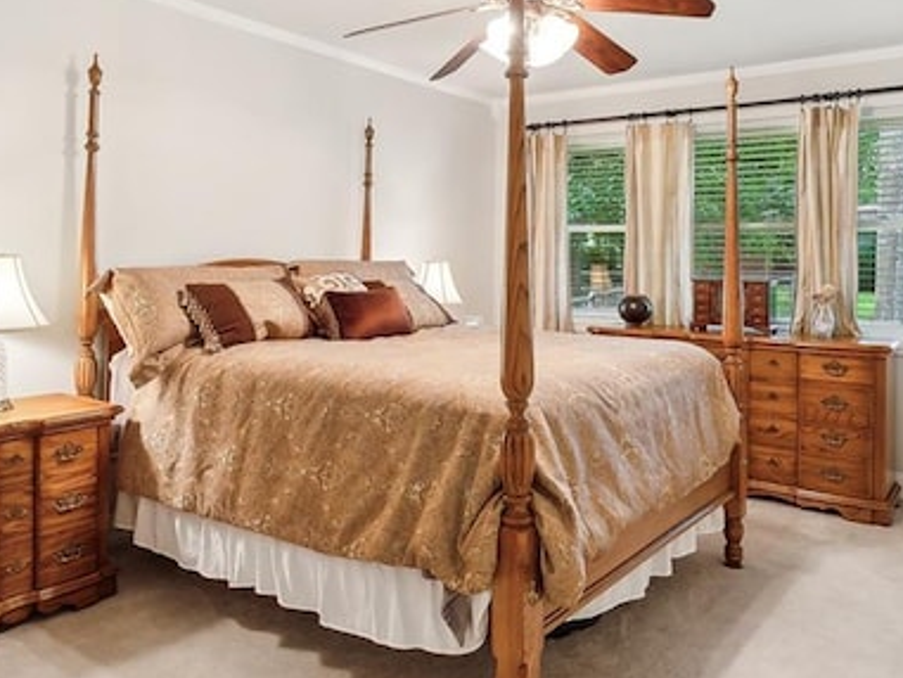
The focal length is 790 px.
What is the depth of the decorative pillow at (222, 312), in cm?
319.9
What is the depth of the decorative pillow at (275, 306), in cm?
344.3
